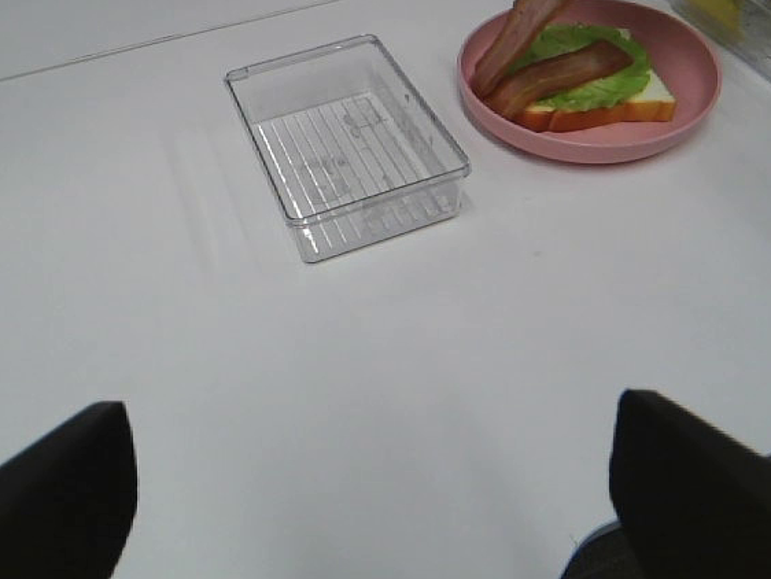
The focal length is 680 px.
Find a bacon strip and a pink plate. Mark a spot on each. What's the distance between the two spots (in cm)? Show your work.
Bacon strip: at (550, 76), depth ~ 54.8 cm
Pink plate: at (683, 61), depth ~ 57.8 cm
Offset across the image ~ 12.1 cm
Depth offset = 57.8 - 54.8 = 3.0 cm
Distance = sqrt(offset across the image**2 + depth offset**2) = sqrt(12.1**2 + 3.0**2) = 12.5 cm
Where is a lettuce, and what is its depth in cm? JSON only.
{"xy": [605, 92], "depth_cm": 54.3}
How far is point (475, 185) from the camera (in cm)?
52.0
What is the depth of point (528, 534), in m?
0.348
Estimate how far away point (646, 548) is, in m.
0.109
